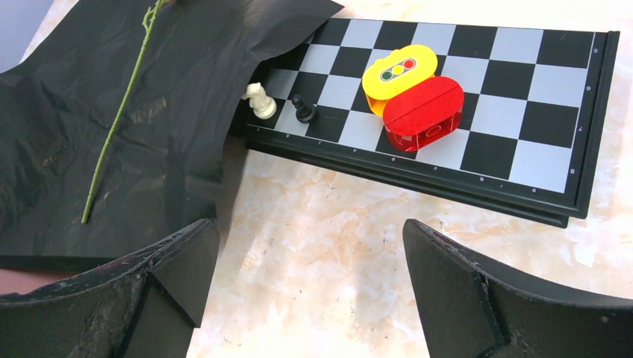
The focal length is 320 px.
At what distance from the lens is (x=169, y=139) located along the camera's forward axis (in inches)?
16.40

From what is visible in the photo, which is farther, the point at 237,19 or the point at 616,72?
the point at 237,19

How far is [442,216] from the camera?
28.8cm

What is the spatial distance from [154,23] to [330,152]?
0.41 m

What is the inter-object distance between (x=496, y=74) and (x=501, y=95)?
21mm

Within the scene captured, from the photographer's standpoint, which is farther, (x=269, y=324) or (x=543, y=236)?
(x=269, y=324)

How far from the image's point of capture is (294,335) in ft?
0.97

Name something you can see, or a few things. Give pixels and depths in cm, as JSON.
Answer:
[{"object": "bare green stem", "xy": [111, 133], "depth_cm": 44.7}, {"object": "paper", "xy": [172, 67], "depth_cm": 45.4}, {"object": "chessboard", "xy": [522, 104], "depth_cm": 26.0}, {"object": "red block", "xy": [413, 93], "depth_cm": 25.6}]

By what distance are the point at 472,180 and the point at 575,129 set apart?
0.08 meters

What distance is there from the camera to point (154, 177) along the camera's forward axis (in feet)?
1.33

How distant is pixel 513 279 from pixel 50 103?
2.205 feet

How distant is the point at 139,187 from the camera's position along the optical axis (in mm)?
410

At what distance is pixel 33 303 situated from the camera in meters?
0.05

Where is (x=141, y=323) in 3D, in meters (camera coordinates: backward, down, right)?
(-0.083, 0.037, -0.046)

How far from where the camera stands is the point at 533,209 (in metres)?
0.26

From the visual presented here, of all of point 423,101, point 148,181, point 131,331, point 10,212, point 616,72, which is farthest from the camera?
point 10,212

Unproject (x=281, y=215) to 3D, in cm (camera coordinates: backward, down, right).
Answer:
(-33.9, 3.6, -3.7)

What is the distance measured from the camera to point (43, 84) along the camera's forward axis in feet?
1.76
